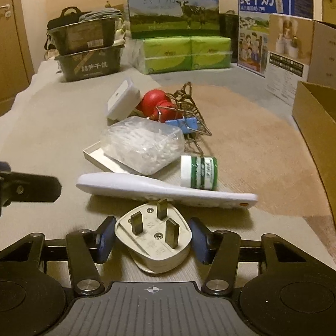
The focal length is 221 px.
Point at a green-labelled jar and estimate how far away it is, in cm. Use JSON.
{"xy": [198, 171], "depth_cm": 18.4}
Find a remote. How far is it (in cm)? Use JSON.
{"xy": [164, 190], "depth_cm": 14.8}
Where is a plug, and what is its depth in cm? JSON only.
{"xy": [153, 240], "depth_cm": 12.4}
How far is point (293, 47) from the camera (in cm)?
29.6
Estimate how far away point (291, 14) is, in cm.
32.7
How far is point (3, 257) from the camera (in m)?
0.063
